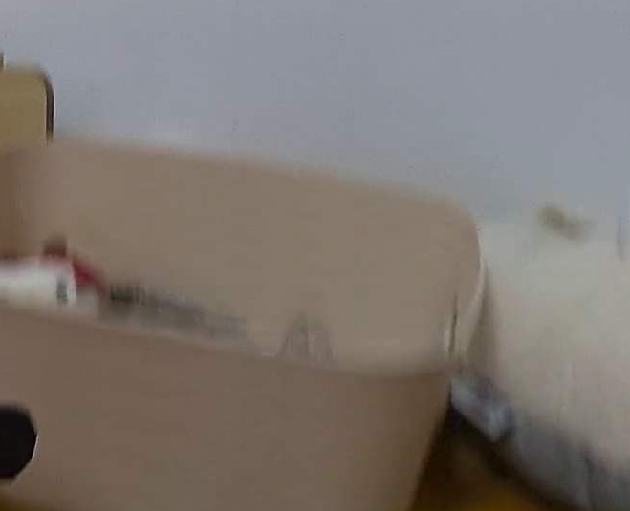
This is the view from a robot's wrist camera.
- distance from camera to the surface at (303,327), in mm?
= 434
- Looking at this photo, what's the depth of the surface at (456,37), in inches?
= 20.6
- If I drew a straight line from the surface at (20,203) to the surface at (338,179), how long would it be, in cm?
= 20.7
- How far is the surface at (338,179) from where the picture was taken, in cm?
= 40.9
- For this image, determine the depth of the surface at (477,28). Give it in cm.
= 51.7
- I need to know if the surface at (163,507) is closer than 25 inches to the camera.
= Yes
